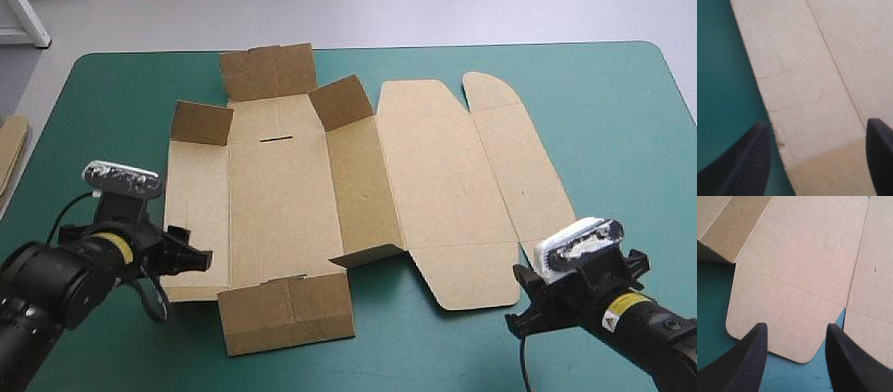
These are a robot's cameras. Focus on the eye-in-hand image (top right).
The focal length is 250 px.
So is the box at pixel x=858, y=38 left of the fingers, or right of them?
right

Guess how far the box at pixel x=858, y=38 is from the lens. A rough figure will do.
33 cm

